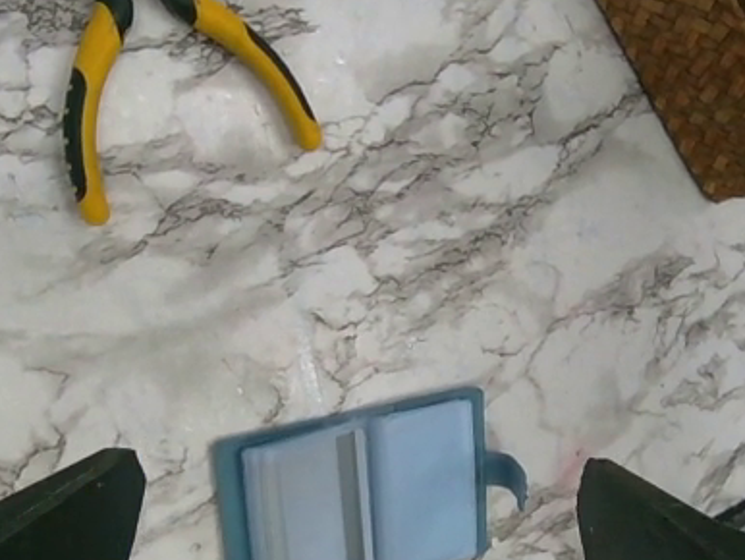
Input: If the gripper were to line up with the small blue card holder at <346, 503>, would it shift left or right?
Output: Should be left.
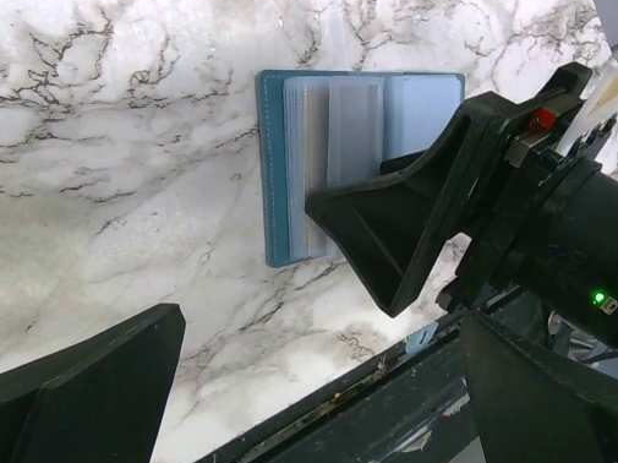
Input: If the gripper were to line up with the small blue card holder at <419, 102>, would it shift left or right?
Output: Should be right.
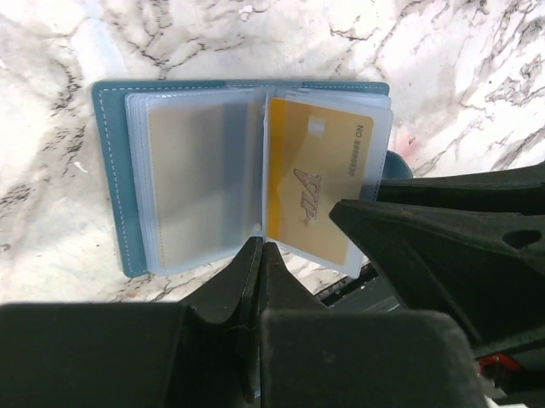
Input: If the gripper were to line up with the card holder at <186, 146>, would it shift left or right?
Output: Should be left.
